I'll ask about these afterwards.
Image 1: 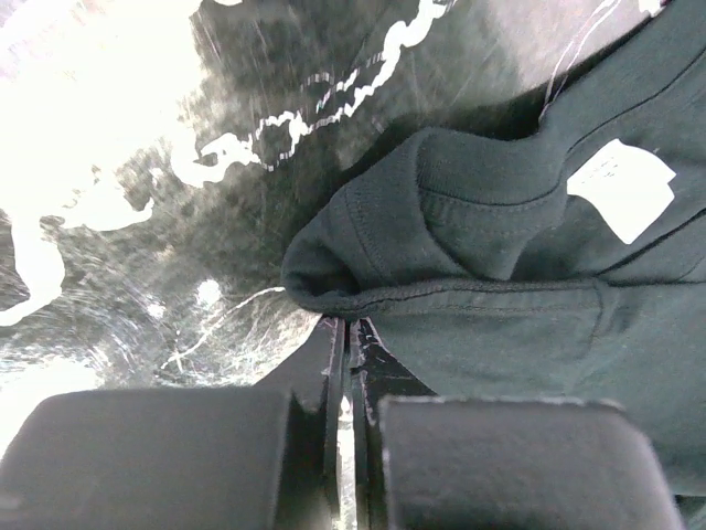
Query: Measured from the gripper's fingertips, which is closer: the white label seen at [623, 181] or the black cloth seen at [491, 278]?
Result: black cloth
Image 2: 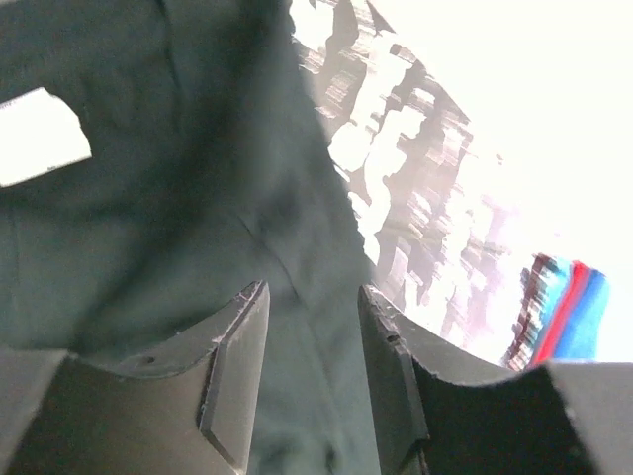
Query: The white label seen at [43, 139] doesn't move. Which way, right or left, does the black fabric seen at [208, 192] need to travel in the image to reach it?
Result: left
